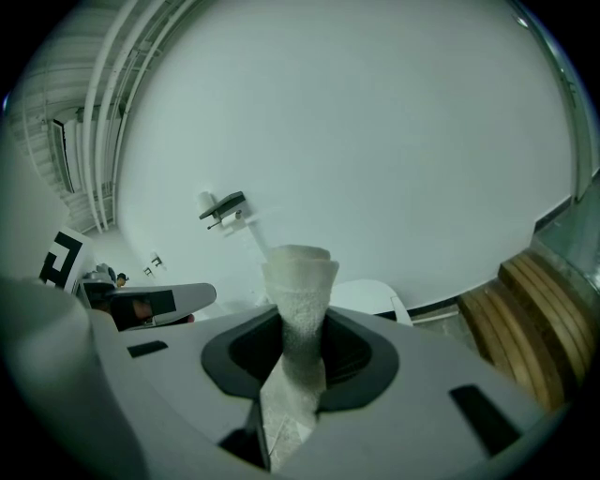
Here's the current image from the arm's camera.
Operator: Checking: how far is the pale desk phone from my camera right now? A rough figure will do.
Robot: I can't answer that: there isn't a pale desk phone in the photo.
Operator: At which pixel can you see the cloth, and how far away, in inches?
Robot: (x=298, y=298), 3in
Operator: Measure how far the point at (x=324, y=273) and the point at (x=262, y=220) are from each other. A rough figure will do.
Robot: That's roughly 25in.
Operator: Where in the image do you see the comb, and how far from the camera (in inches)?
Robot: There isn't a comb in this view.
